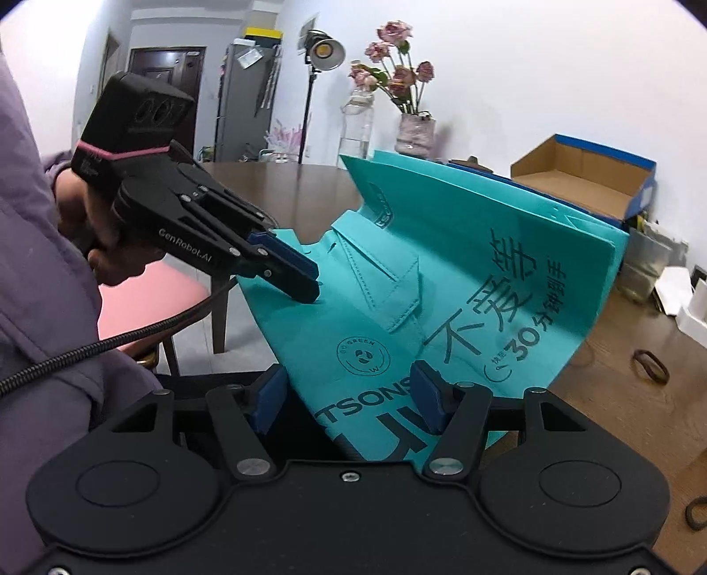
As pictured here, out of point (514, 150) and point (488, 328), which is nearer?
point (488, 328)

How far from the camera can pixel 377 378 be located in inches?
6.68

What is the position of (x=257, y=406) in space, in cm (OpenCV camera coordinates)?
(-2.6, 3.3, 8.8)

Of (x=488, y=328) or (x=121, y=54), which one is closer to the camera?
(x=488, y=328)

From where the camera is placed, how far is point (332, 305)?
232 millimetres

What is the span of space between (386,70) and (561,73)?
642 mm

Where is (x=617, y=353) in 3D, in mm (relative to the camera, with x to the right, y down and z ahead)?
(264, 61, 238)

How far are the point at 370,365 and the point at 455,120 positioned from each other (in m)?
1.143

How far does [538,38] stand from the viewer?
2.092 ft

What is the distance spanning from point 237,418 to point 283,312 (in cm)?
14.6

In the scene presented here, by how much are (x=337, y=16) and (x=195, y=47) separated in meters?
2.725

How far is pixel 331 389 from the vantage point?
0.525 feet

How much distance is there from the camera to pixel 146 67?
2943 mm

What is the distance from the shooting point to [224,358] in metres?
1.293

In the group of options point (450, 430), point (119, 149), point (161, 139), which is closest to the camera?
point (450, 430)

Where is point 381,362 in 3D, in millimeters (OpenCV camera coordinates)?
(19, 41, 183)

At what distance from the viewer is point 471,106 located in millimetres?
955

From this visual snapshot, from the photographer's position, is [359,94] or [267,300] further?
[359,94]

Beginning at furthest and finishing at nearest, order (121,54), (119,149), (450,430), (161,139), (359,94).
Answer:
(121,54), (359,94), (161,139), (119,149), (450,430)

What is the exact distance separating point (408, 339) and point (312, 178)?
0.728 m

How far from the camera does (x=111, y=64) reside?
95.57 inches

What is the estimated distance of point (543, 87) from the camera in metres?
0.692

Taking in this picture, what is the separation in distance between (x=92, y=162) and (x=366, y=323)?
0.690 ft
